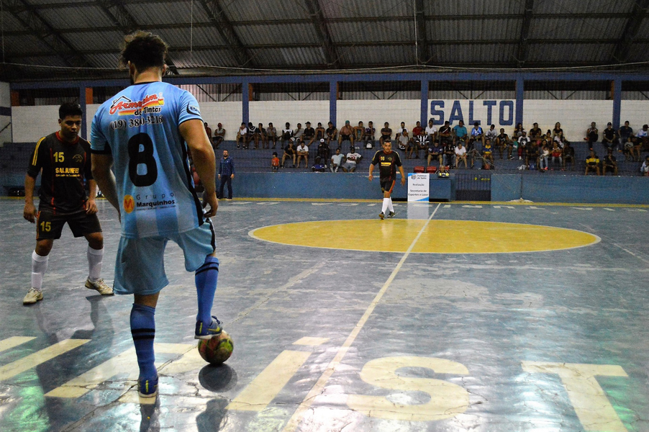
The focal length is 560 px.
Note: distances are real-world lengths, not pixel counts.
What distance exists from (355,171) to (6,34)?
21.7 meters

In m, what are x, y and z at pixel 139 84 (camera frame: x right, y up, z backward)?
(-1.14, 0.81, -3.47)

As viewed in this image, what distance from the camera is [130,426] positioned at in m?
3.05

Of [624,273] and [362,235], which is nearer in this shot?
[624,273]

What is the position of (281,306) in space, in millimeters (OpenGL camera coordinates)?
(-436, -919, -5730)

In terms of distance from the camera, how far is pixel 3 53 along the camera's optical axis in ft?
107

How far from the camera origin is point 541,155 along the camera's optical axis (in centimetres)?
2631

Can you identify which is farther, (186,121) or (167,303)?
(167,303)

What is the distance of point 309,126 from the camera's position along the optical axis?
30.9 meters

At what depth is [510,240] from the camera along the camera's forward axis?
36.2ft

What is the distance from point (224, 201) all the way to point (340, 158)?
22.8 ft

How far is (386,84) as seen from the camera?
1291 inches

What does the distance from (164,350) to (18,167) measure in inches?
1297

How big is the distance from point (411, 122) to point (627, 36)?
1146 centimetres

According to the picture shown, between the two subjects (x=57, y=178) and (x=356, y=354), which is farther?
(x=57, y=178)

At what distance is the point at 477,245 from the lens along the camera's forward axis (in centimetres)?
1016

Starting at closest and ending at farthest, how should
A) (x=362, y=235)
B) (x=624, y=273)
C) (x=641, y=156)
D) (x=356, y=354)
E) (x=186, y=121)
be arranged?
1. (x=186, y=121)
2. (x=356, y=354)
3. (x=624, y=273)
4. (x=362, y=235)
5. (x=641, y=156)

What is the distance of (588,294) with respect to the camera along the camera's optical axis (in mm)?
6297

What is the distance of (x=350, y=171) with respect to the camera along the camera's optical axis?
27000mm

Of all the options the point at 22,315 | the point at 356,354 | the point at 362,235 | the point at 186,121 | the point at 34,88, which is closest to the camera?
the point at 186,121

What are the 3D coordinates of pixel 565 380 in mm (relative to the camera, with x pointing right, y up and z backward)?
(1571, -1070, -3664)

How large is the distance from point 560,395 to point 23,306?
509 centimetres

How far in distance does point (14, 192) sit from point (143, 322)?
28.8m
